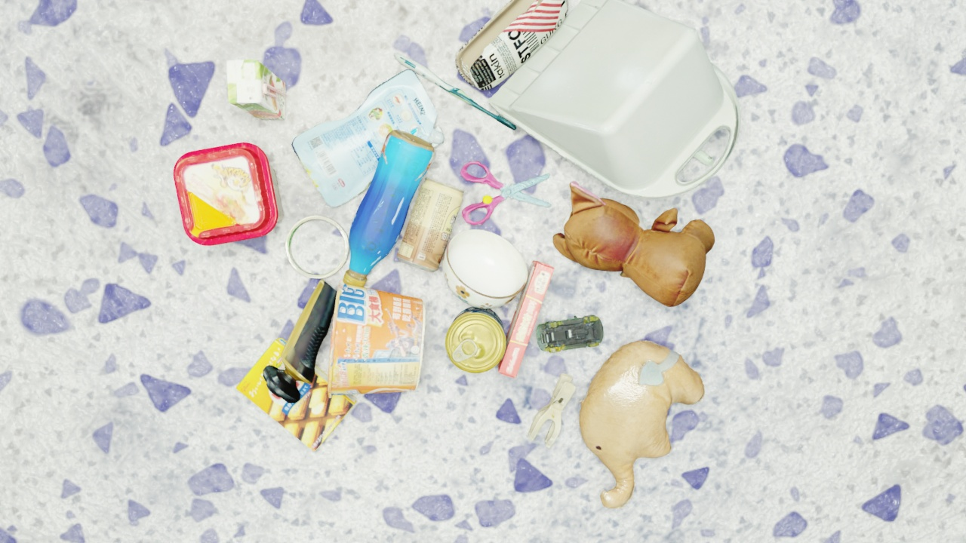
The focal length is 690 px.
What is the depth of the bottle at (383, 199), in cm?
90.7
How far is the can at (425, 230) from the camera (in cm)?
91.9
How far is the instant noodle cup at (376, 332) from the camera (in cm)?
89.1
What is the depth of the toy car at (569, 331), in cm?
94.1
